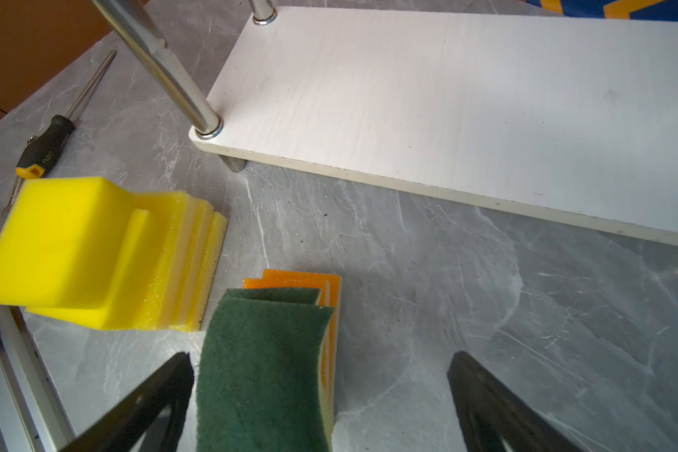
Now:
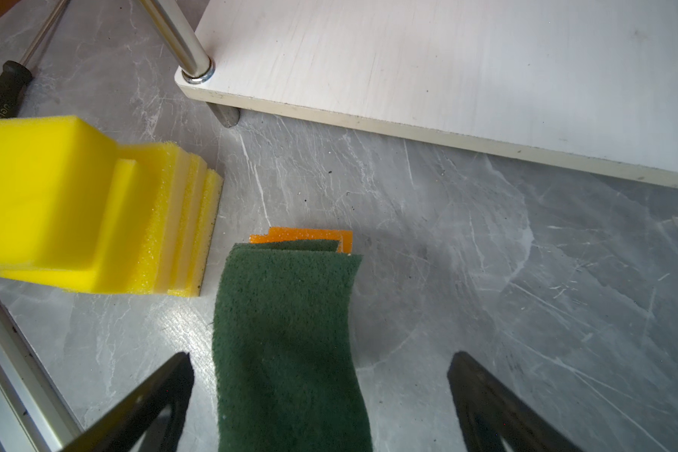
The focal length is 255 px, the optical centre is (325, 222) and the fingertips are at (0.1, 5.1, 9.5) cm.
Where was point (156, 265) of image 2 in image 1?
[160, 303]
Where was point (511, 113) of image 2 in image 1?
[489, 167]
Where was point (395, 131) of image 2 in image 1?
[380, 182]
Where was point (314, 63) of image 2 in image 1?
[309, 120]
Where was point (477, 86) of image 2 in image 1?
[456, 142]
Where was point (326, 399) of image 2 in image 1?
[291, 446]
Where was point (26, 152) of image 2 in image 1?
[58, 208]
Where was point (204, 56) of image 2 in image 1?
[214, 116]
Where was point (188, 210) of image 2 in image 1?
[193, 250]
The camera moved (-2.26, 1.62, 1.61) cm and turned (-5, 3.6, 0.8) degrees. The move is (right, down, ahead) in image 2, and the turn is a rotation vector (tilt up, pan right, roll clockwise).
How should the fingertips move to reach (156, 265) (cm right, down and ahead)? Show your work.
Match in image 1: (160, 303)
Lens distortion: small, but non-square pixels can throw off triangulation
Depth: about 19.1 cm
Right of the camera: about -12.6 cm
Down from the camera: about 3.0 cm
Offset = (right, down, depth) - fingertips = (-12.6, 3.0, 19.1) - (0.1, 5.1, 9.5) = (-12.7, -2.1, 9.6) cm
Between the fingers? no
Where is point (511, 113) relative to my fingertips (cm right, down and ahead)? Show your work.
Match in image 1: (489, 167)
Lens distortion: small
With the camera's turn undone = (489, 167) rotated by (5, -3.6, -0.8) degrees = (470, 144)
Parallax in x = 470 - 511 = -41 px
Pixels from centre = 470 - 325 = 145 px
Depth = (focal length * move right - pixels from centre * move ahead) / parallax = (255 * (-2.26) - 145 * 1.61) / (-41) = (-576.3 - 233.45) / (-41) = -809.75 / (-41) = 19.8 cm
Right of the camera: about 14.6 cm
Down from the camera: about -7.9 cm
Offset = (right, down, depth) - fingertips = (14.6, -7.9, 19.8) - (0.1, 5.1, 9.5) = (14.5, -13.0, 10.3) cm
Between the fingers? no
